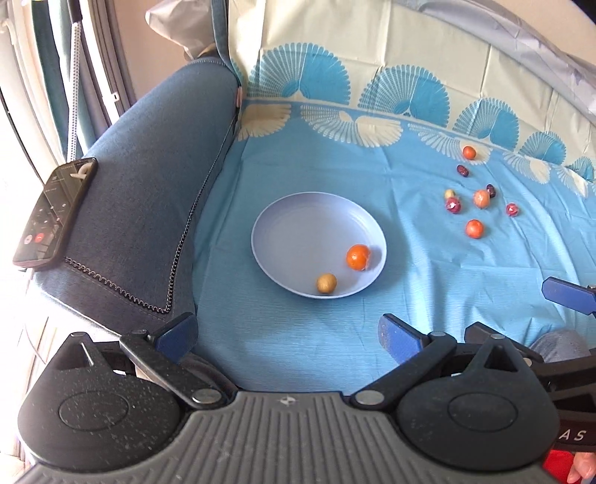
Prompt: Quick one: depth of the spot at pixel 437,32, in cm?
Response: 48.0 centimetres from the camera.

